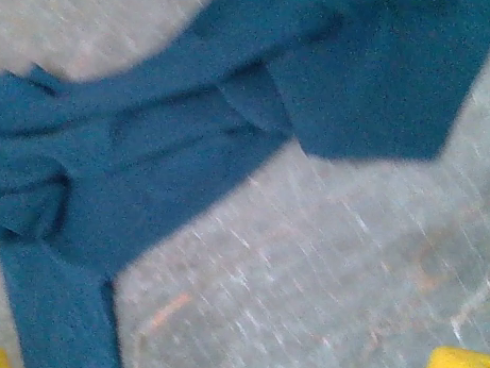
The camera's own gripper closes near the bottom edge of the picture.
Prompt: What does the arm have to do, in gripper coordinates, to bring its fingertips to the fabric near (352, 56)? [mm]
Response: The gripper should go 86 mm to the right, 45 mm up and 208 mm forward.

